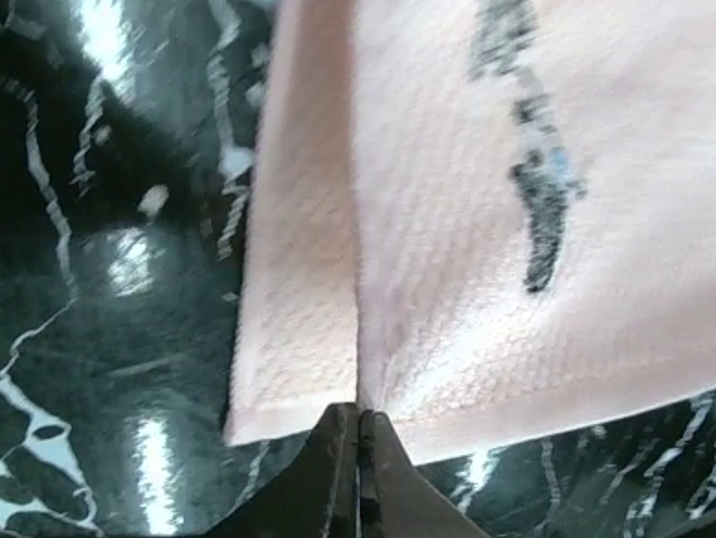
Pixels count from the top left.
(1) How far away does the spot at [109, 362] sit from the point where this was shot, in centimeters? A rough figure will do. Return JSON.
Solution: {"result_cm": 18}
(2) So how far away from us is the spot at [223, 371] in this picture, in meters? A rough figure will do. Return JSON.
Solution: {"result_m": 0.19}
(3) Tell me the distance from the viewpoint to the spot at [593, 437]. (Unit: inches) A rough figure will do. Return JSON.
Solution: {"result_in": 12}
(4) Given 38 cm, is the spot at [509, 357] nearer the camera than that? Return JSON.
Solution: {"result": true}
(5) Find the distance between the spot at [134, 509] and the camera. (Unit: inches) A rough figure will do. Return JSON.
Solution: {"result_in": 8}
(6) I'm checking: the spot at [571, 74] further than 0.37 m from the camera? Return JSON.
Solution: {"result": false}
